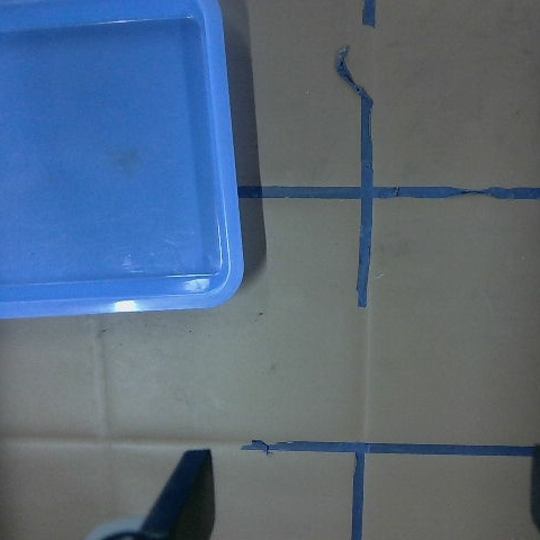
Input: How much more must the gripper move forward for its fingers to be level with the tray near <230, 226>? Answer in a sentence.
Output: Depth-wise, along the approach, the tray near <230, 226> lies in front of the fingers by 28.0cm.
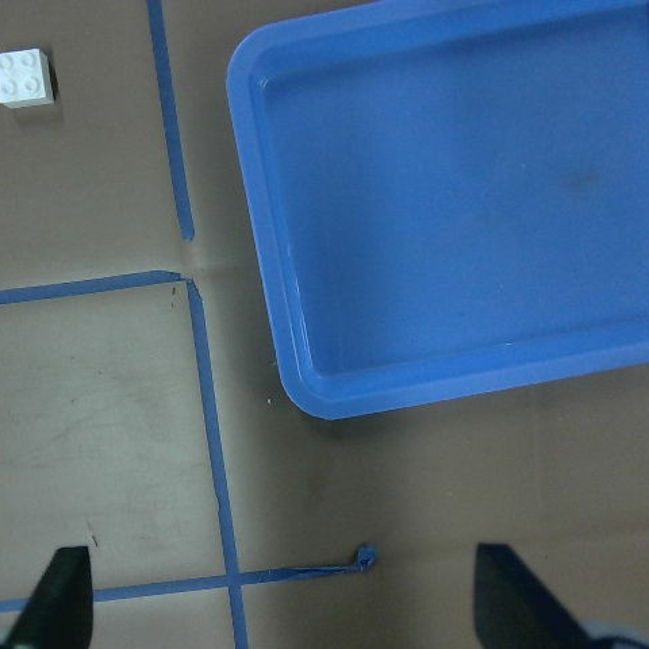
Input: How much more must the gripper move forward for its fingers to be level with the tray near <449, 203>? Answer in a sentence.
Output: Depth-wise, along the approach, the tray near <449, 203> lies in front of the fingers by 30.1cm.
